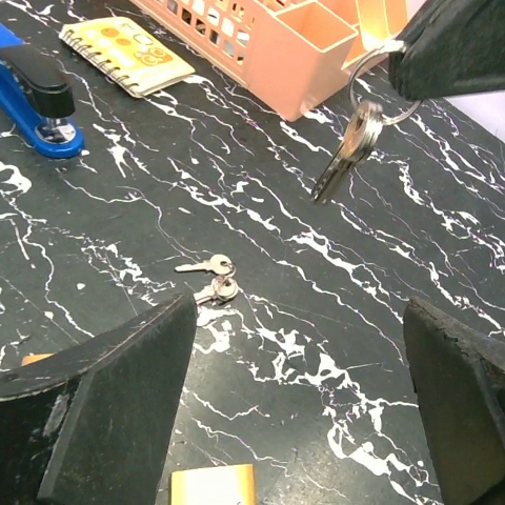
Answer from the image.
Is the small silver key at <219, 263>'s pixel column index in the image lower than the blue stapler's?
no
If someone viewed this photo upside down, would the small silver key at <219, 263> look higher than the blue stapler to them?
yes
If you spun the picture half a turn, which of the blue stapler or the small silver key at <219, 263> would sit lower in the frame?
the blue stapler
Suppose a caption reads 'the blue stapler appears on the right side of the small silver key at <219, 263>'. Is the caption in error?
yes
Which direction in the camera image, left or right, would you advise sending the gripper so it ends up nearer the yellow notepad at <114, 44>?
left
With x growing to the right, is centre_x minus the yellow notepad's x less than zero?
no
